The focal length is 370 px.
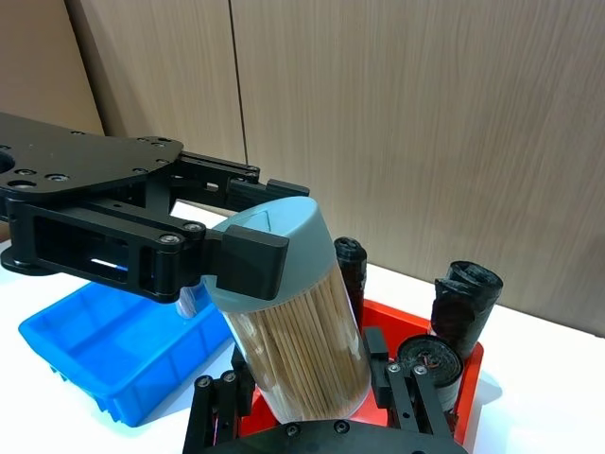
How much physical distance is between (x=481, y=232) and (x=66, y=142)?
1.618ft

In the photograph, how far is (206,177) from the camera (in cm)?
16.9

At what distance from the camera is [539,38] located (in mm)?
377

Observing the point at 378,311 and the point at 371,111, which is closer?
the point at 378,311

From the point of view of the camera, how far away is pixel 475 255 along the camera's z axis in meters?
0.52

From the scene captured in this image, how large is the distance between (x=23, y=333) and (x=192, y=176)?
0.38 metres

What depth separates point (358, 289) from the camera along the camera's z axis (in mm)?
386

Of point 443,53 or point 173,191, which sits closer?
point 173,191

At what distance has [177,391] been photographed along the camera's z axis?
1.393ft

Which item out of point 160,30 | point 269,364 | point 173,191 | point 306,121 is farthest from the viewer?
point 160,30

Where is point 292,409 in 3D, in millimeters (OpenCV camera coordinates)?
(-3, 68, 139)

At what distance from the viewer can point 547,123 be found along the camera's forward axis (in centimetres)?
40.5

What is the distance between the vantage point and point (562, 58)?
1.224 feet

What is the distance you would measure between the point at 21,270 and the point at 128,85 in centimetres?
76.5

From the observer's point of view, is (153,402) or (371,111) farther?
(371,111)

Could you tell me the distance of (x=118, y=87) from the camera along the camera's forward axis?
77.0 centimetres

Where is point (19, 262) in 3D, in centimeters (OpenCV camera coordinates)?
(-7.8, 1.0, 10.2)

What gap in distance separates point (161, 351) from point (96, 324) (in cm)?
17.1

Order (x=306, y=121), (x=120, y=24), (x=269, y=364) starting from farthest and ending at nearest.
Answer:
(x=120, y=24) → (x=306, y=121) → (x=269, y=364)

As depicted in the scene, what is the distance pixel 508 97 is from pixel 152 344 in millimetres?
525

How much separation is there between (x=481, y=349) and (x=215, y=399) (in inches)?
12.89

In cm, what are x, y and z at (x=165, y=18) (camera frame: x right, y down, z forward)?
(-22.7, -35.2, 62.2)

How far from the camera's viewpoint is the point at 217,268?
0.343 feet
